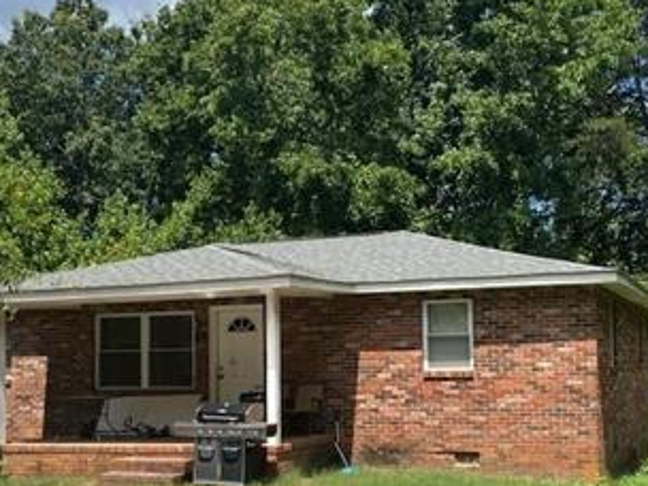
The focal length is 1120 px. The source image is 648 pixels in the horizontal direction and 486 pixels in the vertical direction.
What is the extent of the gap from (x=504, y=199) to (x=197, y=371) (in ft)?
48.2

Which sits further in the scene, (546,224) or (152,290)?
(546,224)

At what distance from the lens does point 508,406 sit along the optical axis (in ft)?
48.1

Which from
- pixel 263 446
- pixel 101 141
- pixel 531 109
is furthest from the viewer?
pixel 101 141

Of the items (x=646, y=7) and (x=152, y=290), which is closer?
(x=152, y=290)

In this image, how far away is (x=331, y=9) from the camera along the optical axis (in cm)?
3066

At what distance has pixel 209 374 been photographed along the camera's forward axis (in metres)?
16.8

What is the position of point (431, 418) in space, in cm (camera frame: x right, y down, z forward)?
(147, 240, 1509)

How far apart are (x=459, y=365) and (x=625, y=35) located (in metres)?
17.1

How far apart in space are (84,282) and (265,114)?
16191 millimetres

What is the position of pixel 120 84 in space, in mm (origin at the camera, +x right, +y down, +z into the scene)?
(-7161, -5576, 40557)

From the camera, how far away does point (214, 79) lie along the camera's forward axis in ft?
106

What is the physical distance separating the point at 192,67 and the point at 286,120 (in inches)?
197

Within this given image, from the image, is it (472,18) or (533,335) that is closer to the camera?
(533,335)

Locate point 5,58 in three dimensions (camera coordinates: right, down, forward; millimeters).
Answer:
(-10903, -6285, 39714)

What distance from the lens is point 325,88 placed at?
101 feet

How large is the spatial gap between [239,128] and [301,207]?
2.76m

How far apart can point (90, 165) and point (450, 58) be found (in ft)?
45.8

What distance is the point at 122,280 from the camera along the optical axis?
1570 cm

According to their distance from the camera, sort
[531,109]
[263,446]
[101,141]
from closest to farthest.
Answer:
[263,446] → [531,109] → [101,141]

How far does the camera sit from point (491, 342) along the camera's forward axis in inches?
583

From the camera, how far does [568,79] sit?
93.4 ft

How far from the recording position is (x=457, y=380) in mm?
14979
